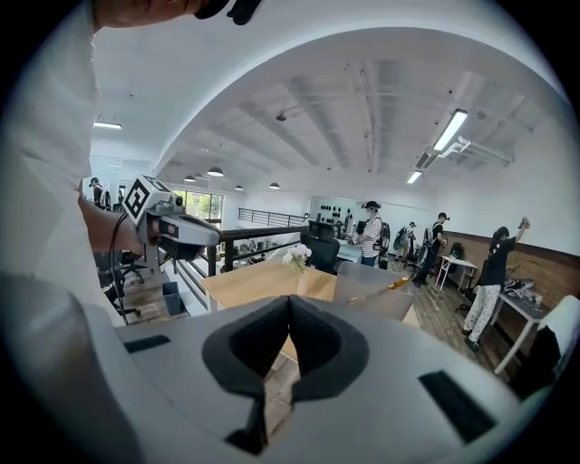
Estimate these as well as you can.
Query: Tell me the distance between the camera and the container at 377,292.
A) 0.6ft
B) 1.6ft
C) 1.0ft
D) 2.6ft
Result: B
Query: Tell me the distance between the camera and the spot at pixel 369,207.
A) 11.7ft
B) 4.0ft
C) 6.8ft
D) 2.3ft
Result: C
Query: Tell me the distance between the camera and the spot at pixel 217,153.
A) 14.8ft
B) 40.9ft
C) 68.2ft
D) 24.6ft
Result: A
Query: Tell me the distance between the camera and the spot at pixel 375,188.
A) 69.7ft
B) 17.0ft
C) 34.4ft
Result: B
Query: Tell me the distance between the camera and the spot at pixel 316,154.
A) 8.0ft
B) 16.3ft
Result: B
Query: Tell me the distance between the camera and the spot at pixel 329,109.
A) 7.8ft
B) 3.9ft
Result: A
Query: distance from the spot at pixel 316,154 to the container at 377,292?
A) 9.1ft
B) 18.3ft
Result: B
